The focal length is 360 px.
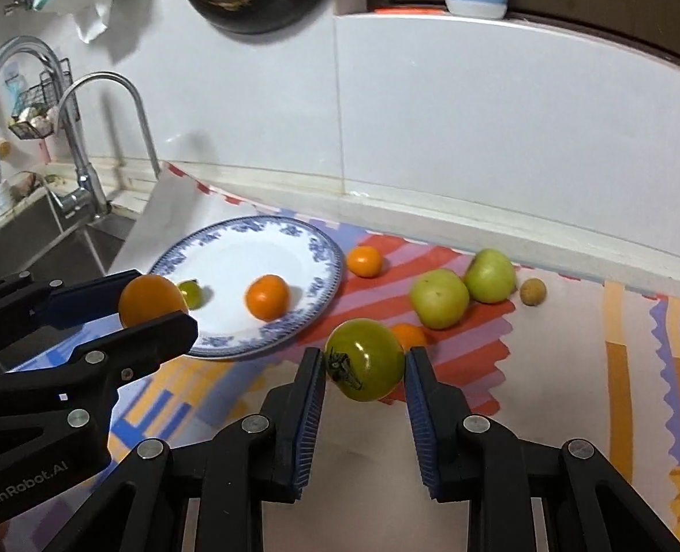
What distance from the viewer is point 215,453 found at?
0.069m

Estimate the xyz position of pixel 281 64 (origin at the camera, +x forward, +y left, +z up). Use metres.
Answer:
(0.339, 0.068, 0.231)

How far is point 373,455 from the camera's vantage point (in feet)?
0.721

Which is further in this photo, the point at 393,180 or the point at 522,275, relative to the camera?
the point at 393,180

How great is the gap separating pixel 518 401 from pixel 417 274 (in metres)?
0.167

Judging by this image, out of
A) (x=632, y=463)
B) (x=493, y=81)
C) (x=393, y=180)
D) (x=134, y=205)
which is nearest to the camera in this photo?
(x=632, y=463)

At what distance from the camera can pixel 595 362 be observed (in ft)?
0.812

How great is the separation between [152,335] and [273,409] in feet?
0.206

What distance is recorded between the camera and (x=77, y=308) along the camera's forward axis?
130mm

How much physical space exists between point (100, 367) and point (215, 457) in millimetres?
54

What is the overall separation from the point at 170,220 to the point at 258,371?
26.4cm

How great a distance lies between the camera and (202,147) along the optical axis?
473mm

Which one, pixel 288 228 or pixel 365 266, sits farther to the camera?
pixel 288 228

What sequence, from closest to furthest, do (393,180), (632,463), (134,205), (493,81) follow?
(632,463) → (493,81) → (393,180) → (134,205)

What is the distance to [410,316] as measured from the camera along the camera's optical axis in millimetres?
314

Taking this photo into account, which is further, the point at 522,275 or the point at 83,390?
the point at 522,275

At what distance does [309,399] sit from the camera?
94 millimetres

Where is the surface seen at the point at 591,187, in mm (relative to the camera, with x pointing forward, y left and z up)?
(269, -239, 83)

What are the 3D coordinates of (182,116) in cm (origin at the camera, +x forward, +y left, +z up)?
(45.1, 23.6, 23.1)

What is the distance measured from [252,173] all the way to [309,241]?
14.5 cm

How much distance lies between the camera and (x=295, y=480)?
7.0 cm

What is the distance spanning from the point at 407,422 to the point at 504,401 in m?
0.077

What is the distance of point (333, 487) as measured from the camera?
0.667 ft
